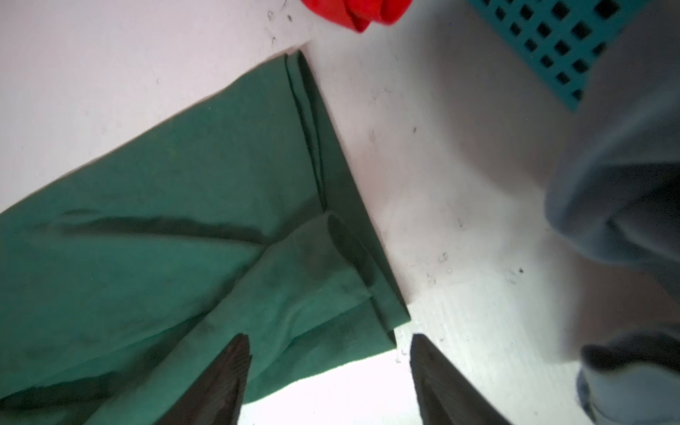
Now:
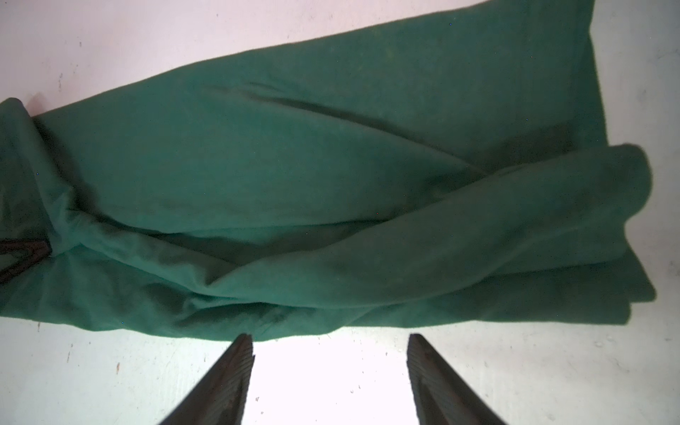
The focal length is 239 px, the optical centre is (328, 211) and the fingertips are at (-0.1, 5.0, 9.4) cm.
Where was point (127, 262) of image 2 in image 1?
out of view
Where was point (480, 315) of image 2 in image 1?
[296, 376]
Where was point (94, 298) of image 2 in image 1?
out of view
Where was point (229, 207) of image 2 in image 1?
[85, 341]
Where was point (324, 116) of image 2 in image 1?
[127, 235]
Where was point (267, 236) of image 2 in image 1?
[126, 357]
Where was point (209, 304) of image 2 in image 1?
out of view
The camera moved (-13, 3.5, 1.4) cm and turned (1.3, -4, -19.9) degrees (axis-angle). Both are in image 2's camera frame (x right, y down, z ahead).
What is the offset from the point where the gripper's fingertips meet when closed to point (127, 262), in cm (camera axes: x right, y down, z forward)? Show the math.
Same point in image 1: out of view, so can't triangulate
Depth by eye ≈ 20.5 cm
Right of the camera ≈ -17.3 cm
Down from the camera ≈ 4.1 cm
From the fingertips = (right, down, depth) − fingertips = (-17.3, 4.1, 20.5) − (-0.1, 5.0, 9.4) = (-17.2, -0.9, 11.1) cm
Between the fingers? no
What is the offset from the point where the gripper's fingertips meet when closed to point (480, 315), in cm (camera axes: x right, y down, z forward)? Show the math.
Same point in image 1: (296, 376)
Lens distortion: small
With the camera's turn undone = (296, 376) rotated by (-1.3, 4, 19.9) degrees = (257, 363)
Parallax in x = 257 − 480 = -223 px
Pixels from centre = 257 − 328 = -71 px
Depth = (focal length × move right − pixels from centre × move ahead) ÷ parallax = (239 × (-13) − (-71) × 1.4) ÷ (-223) = (-3107 − (-99.4)) ÷ (-223) = -3007.6 ÷ (-223) = 13.5 cm
Right of the camera ≈ 8.6 cm
Down from the camera ≈ 5.6 cm
From the fingertips = (right, down, depth) − fingertips = (8.6, 5.6, 13.5) − (-0.1, 5.0, 9.4) = (8.7, 0.6, 4.1) cm
Between the fingers? no
